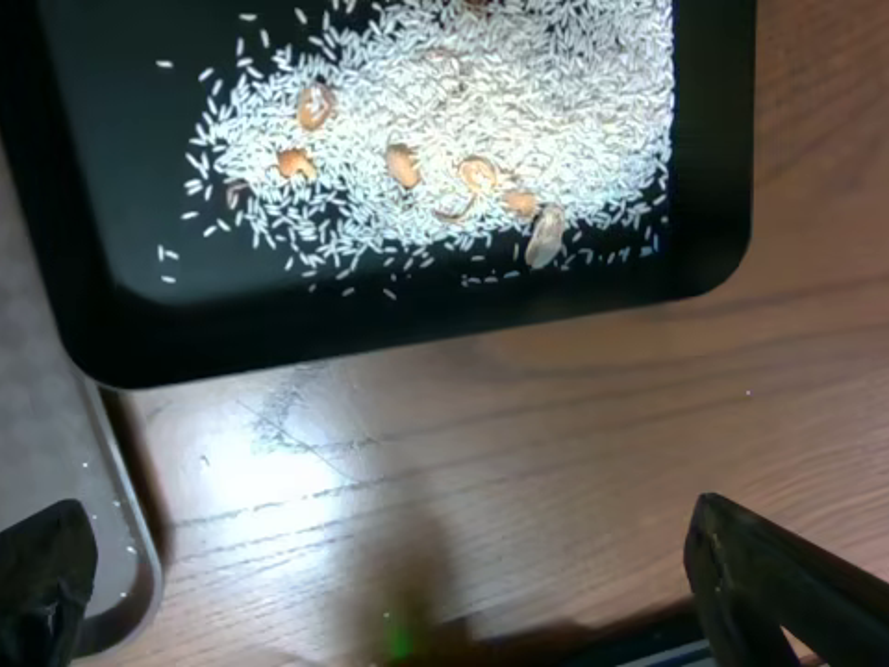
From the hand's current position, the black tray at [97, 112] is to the left.
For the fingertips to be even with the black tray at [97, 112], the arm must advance 7 inches.
